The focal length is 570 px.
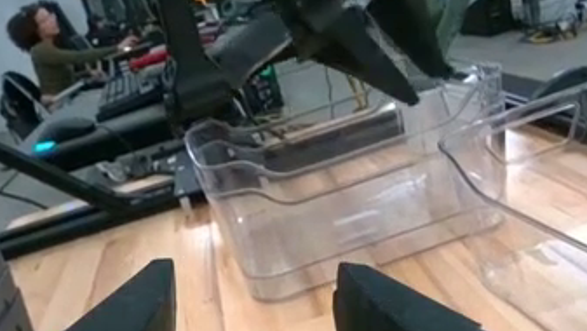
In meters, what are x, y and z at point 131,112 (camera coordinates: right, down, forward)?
(-0.306, -0.100, 1.034)

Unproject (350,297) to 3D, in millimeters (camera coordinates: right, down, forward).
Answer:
(10, 23, 100)

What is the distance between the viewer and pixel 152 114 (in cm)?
98.3

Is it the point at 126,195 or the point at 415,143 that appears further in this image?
the point at 126,195

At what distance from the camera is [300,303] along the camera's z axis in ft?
1.495

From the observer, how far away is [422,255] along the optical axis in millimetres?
482

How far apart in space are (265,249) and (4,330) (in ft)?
0.683

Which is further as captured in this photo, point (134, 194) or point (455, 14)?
point (134, 194)

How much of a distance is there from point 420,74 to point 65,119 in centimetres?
78.9

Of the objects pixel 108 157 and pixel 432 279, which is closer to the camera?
pixel 432 279

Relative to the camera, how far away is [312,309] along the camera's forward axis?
44.4cm

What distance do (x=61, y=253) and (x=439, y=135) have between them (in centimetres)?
47.5

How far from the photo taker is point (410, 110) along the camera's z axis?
44.7 cm

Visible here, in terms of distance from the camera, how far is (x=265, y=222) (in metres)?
0.456

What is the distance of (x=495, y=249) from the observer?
0.462 meters

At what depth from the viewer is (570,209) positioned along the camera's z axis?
1.614ft

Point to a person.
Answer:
(51, 67)

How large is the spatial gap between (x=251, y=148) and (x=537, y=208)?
0.820ft
